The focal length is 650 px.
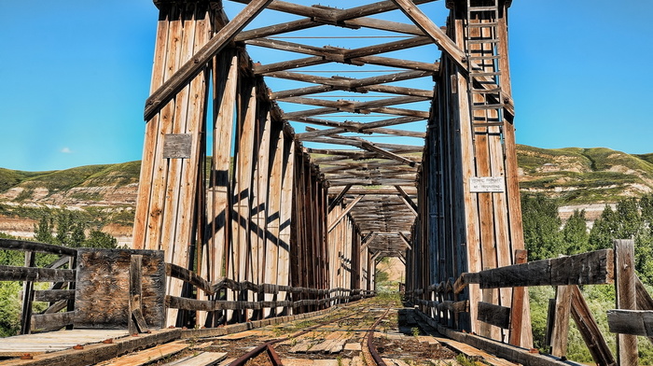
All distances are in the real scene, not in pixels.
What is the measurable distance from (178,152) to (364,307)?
17.1 metres

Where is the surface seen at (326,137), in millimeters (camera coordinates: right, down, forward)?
(-13, -1226, 17719)

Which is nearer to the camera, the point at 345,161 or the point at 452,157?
the point at 452,157

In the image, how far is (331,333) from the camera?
9.02m

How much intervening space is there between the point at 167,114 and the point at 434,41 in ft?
13.4

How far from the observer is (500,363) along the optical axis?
512 cm

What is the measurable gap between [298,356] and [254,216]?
8.13 m

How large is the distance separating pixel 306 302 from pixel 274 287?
15.8 feet

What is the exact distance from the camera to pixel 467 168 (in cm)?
916

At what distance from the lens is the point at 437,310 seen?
1287 cm

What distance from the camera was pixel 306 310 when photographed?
19656 mm

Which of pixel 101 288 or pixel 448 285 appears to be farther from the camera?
pixel 448 285

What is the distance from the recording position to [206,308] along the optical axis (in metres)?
8.30

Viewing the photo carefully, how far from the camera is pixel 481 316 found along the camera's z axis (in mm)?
7184

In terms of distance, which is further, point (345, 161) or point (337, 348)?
point (345, 161)

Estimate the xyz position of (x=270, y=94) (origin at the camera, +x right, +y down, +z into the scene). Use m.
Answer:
(-1.23, -1.92, 14.22)

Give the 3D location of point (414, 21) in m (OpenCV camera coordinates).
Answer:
(1.33, -2.44, 9.88)

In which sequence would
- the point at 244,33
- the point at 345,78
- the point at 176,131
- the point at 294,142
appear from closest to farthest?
the point at 176,131, the point at 244,33, the point at 345,78, the point at 294,142

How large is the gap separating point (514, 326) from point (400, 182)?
645 inches

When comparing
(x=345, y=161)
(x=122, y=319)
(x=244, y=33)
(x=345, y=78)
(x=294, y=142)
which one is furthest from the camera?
(x=345, y=161)

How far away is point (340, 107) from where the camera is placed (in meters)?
15.0

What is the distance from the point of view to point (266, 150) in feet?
46.4

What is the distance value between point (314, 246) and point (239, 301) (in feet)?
33.5
